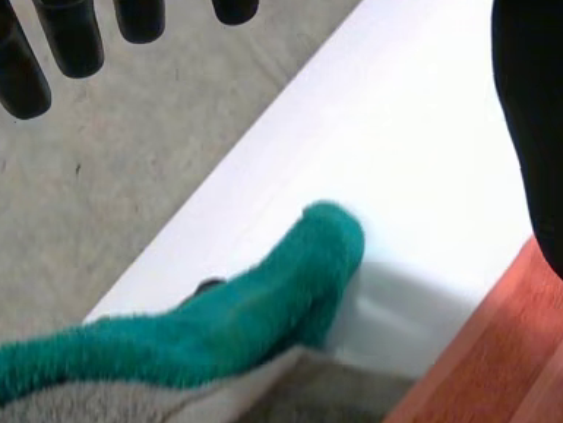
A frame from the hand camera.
<question>What depth does the camera see the surface at [348, 30] at (centimeters)? Digits only.</question>
<answer>58.8</answer>
<question>What depth does the camera see the surface at [505, 237] at (centimeters)? Digits only.</question>
<answer>23.7</answer>
<question>What depth does the camera see the surface at [427, 90] at (centimeters)? Digits only.</question>
<answer>37.2</answer>
